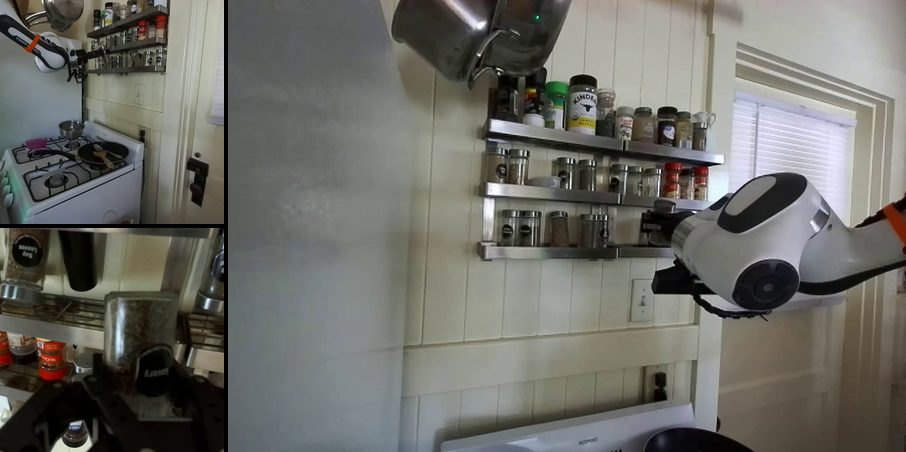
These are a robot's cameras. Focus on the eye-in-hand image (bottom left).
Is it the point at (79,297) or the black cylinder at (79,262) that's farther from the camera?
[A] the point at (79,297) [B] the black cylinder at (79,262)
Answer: A
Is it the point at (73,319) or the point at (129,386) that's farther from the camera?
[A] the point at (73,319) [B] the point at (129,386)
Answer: A
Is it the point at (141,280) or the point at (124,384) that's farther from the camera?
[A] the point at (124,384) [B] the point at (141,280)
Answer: B
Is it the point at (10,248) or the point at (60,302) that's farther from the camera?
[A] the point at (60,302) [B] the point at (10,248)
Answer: A
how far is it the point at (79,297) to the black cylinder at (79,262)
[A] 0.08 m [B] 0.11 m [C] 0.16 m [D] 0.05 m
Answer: A
